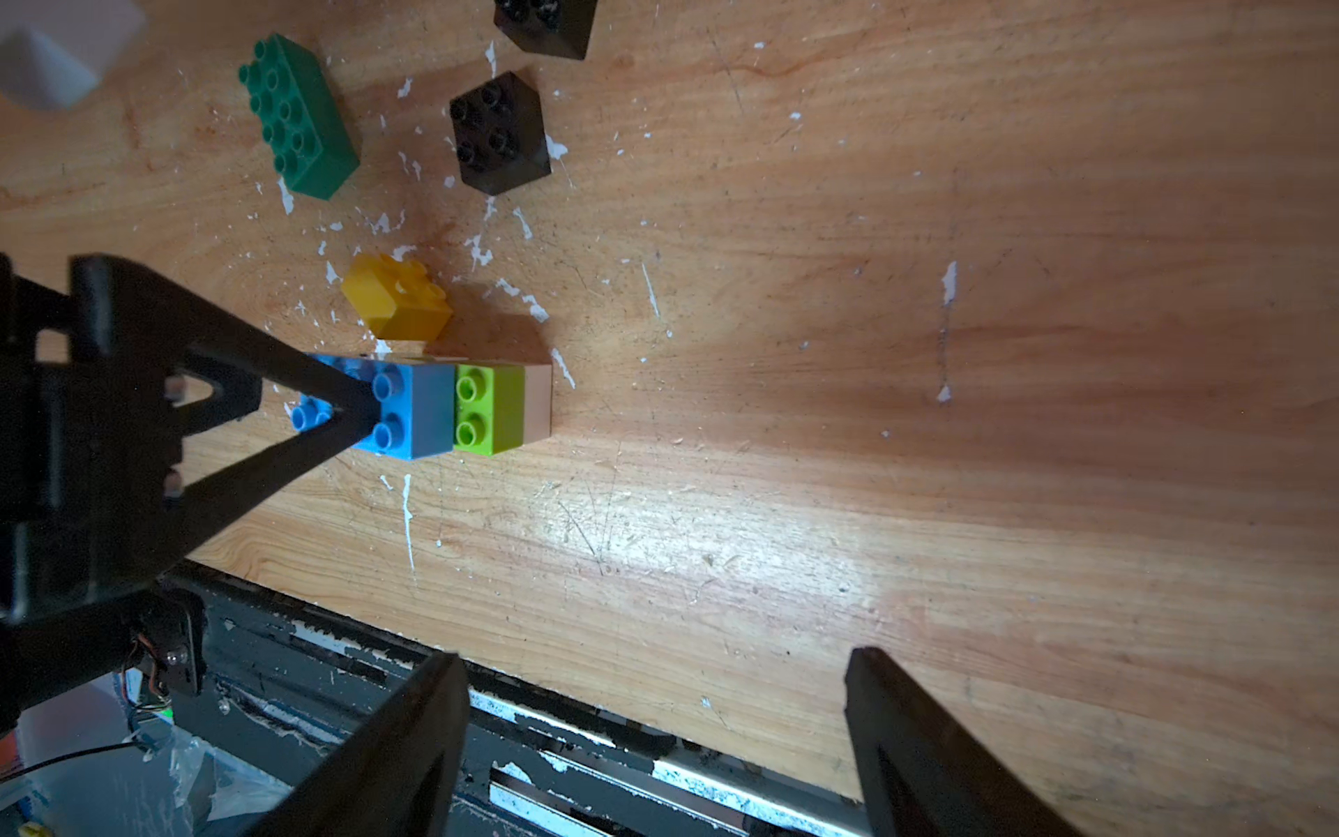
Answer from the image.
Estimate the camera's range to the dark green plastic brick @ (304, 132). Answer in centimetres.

Looks like 22.5 centimetres.

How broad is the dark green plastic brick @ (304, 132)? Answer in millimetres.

Approximately 37 millimetres.

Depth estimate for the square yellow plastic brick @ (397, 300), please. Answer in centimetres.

Depth: 20.2 centimetres.

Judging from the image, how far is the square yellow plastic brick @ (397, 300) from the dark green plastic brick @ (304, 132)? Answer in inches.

About 4.0 inches apart.

